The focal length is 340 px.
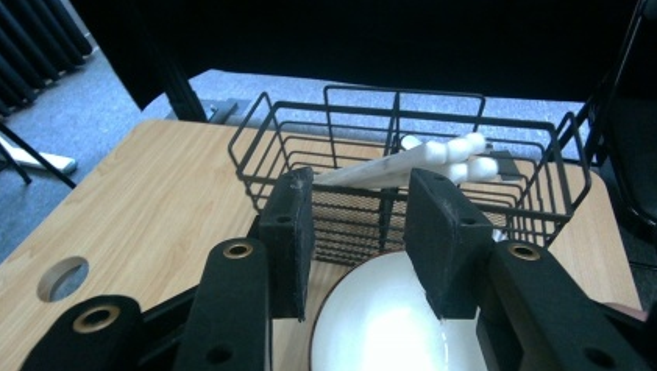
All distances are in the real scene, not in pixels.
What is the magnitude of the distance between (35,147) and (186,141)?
1.57 metres

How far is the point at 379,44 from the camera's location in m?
1.11

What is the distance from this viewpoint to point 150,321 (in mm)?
61

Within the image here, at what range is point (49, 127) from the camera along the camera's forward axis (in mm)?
1622

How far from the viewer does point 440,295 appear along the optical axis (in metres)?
0.08

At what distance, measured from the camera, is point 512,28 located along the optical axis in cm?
95.0

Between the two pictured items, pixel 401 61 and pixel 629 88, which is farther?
pixel 401 61

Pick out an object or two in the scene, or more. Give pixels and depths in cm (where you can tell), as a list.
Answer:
- black wire basket (311, 145)
- white bowl (379, 326): 20.3 cm

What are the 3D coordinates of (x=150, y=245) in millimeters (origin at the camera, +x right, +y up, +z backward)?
(-187, -63, -355)

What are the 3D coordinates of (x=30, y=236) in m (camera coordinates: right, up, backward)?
(-0.337, -0.057, -0.381)

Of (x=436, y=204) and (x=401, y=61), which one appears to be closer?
(x=436, y=204)

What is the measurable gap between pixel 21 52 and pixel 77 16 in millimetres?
432

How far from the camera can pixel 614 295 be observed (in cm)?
27.5

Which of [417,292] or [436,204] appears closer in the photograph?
[436,204]

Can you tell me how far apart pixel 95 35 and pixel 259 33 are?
531 millimetres

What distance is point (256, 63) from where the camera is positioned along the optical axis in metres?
1.34

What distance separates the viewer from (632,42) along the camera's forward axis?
0.63m

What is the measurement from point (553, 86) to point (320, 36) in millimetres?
762
